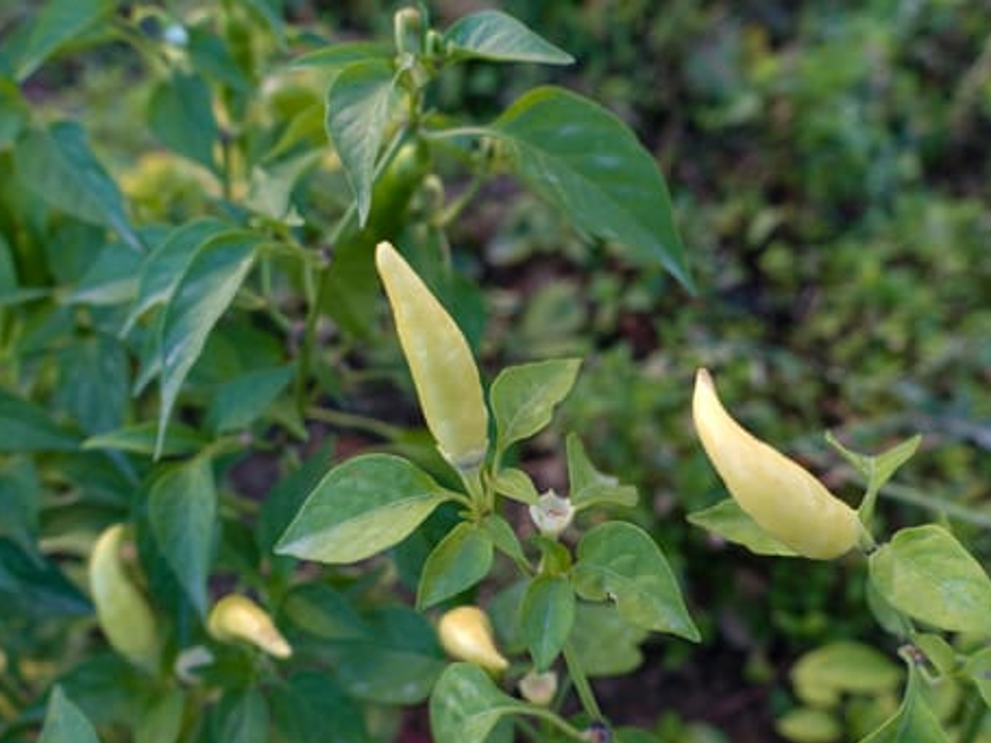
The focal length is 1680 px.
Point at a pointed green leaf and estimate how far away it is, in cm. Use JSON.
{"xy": [593, 173], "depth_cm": 41.6}
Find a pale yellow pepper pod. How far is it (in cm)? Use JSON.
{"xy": [436, 362], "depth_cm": 37.2}
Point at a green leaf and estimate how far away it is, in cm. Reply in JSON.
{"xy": [199, 310], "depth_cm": 40.5}
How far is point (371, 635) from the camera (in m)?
0.467
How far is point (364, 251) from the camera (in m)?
0.468
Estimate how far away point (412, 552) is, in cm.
43.7
